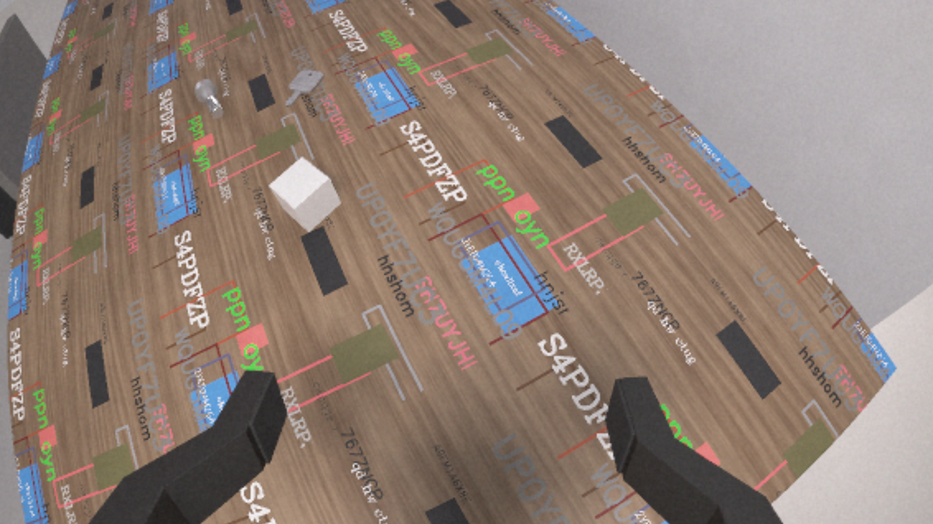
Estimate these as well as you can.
The scene depth at the bolt at <208, 94> is 42.4 centimetres.
The scene depth at the key at <304, 84> is 43.6 centimetres.
The scene depth at the block at <305, 193> is 32.9 centimetres.
The scene depth at the point at <121, 450> is 26.5 centimetres.
The scene depth at the point at <68, 381> is 29.3 centimetres.
Lining up the fingers on the bolt at <208, 94> means moving them 24.4 centimetres to the left and 3.1 centimetres up.
